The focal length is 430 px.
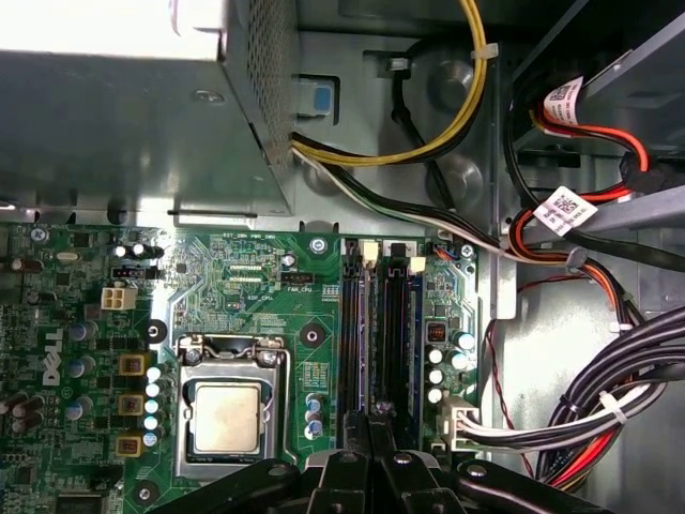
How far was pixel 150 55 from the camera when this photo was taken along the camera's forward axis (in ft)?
0.211

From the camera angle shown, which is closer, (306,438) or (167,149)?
(167,149)

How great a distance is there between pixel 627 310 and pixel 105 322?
0.758 feet

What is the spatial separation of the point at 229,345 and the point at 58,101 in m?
0.137

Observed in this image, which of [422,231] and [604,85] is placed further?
[422,231]

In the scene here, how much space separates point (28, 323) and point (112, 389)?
5.1cm

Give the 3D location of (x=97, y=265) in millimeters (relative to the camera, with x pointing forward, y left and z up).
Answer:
(200, 116, -1)

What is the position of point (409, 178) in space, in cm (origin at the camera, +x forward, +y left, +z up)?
(21.9, -3.5, 4.4)

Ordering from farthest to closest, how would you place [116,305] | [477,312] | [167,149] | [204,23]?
[477,312] > [116,305] > [167,149] > [204,23]

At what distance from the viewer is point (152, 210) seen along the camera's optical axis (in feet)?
0.670

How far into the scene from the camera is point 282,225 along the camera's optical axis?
0.212 meters

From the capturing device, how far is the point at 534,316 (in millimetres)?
224

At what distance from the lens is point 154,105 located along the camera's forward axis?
0.082 meters

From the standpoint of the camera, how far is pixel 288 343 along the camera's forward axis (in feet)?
0.664

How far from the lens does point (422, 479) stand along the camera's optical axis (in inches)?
3.57

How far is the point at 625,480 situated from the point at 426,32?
0.851 feet

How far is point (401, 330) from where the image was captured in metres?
0.193

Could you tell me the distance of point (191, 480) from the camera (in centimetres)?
19.4

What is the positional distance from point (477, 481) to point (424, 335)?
104 mm

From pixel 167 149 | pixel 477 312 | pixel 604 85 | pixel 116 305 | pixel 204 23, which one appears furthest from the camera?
pixel 477 312

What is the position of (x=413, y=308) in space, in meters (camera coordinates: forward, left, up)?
(0.190, -0.032, -0.021)

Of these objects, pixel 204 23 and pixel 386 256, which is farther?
pixel 386 256

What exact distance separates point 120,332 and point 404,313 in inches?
5.25
